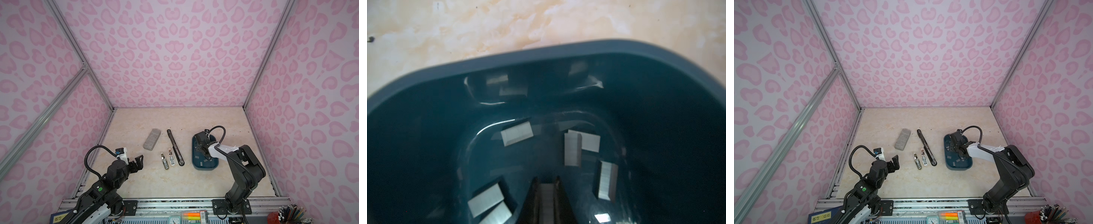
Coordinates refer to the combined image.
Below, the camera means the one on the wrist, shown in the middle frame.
<question>To grasp the staples at (517, 134), what opening width is needed? Report lengths in millimeters.</question>
<answer>13</answer>
<question>How long is the staples at (517, 134) in reality? Report lengths in millimeters.</question>
<answer>26</answer>
<question>How far off is the staples at (517, 134) from whoever took this picture? Report lengths in millimeters.</question>
<answer>107</answer>
<question>Estimate how far from the lens the dark teal tray at (542, 52) is. Report lengths in millimeters.</question>
<answer>50</answer>
